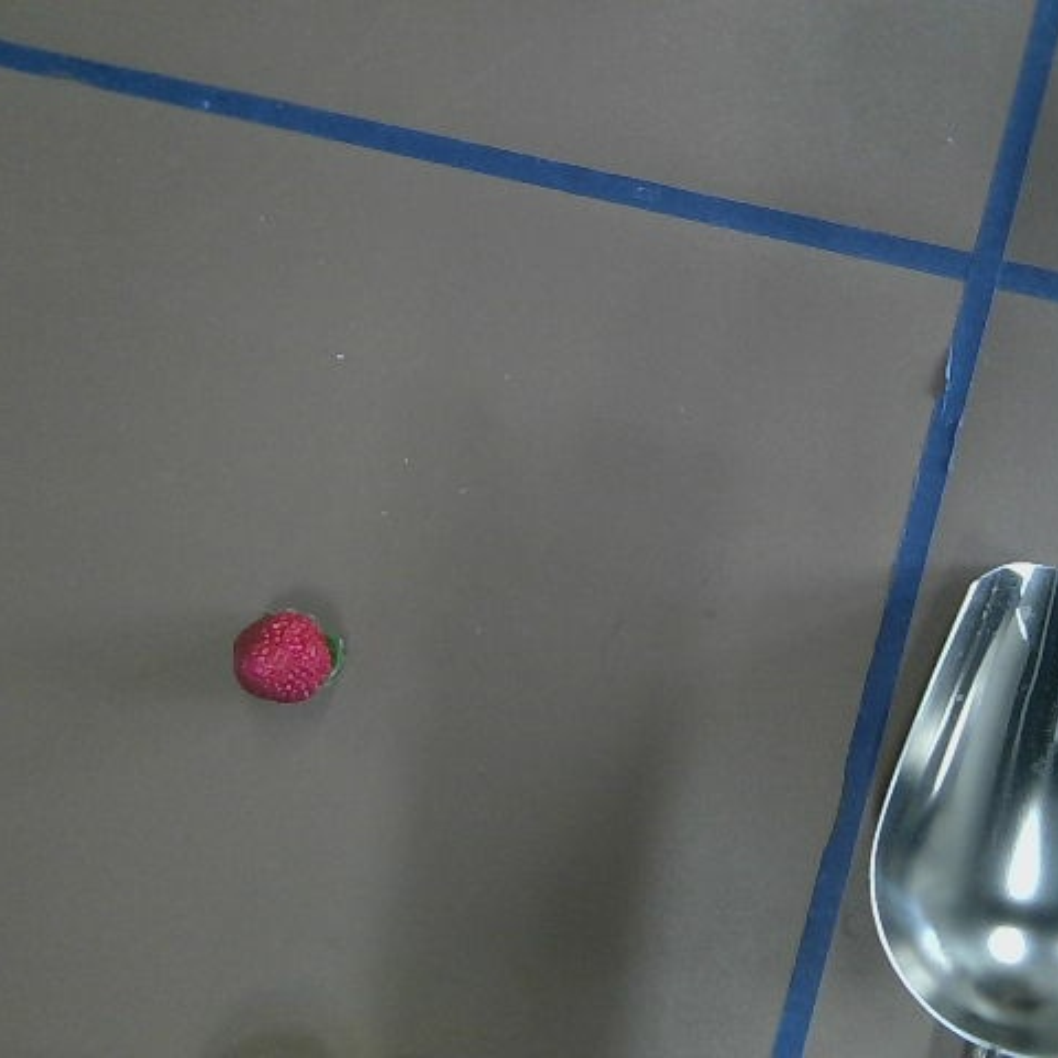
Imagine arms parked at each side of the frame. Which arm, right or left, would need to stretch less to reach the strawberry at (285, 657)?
left
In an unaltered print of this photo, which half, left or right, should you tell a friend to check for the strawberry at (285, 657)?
left
